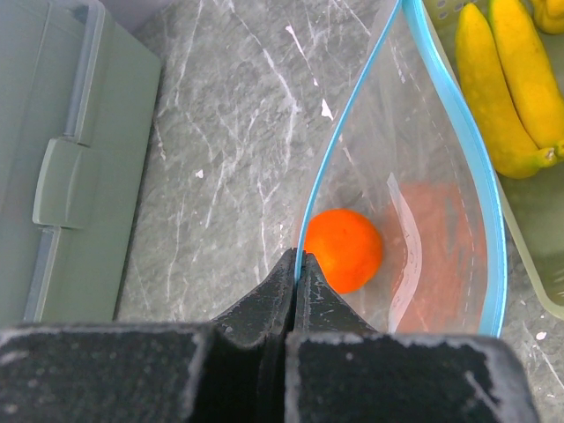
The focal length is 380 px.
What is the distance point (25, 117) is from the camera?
0.403 metres

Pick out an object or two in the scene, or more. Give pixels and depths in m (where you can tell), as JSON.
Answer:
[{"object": "orange", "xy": [343, 249], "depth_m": 0.319}, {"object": "clear zip-top bag", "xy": [404, 168]}]

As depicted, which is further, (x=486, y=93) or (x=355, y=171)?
(x=355, y=171)

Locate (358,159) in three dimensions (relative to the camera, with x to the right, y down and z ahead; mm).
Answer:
(80, -53, 389)

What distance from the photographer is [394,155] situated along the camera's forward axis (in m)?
0.371

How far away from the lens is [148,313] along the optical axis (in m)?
0.493

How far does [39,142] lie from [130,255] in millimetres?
175

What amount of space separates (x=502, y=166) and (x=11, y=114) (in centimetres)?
45.5

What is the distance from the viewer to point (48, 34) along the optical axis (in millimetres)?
414

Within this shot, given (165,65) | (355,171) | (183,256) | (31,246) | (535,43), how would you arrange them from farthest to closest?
1. (165,65)
2. (183,256)
3. (31,246)
4. (355,171)
5. (535,43)

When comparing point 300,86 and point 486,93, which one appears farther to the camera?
point 300,86

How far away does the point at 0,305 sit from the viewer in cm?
40.3

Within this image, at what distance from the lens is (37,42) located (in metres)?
0.406

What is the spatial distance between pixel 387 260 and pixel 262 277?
0.462ft

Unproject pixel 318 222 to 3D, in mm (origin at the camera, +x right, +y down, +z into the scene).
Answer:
(33, 10, 339)

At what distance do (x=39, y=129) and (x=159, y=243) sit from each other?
0.179 meters

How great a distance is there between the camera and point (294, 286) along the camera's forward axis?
0.346 ft

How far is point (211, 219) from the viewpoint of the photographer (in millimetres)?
467
